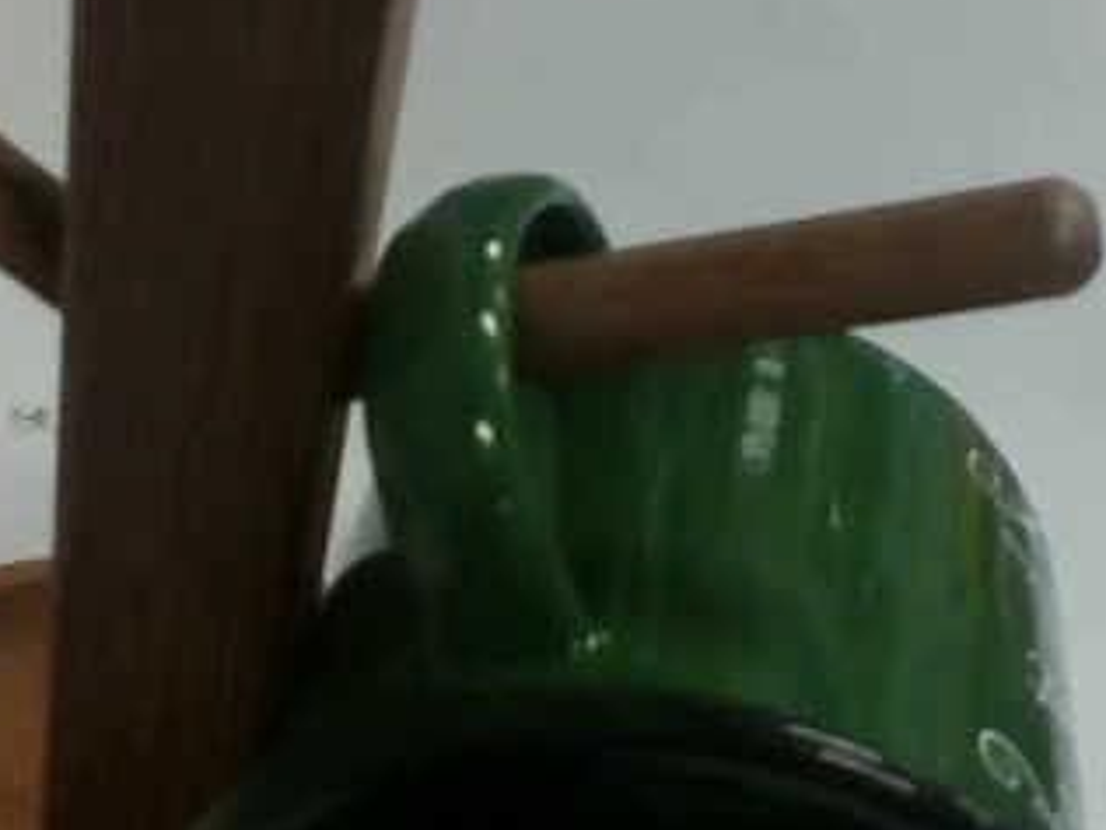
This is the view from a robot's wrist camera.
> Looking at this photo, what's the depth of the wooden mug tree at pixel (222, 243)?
The camera is 6.6 inches from the wooden mug tree at pixel (222, 243).
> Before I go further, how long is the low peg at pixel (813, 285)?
Roughly 1.9 inches at its longest.
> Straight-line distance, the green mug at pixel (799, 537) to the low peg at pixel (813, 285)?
Straight line: 1.1 inches.
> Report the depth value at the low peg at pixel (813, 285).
About 6.8 inches from the camera.
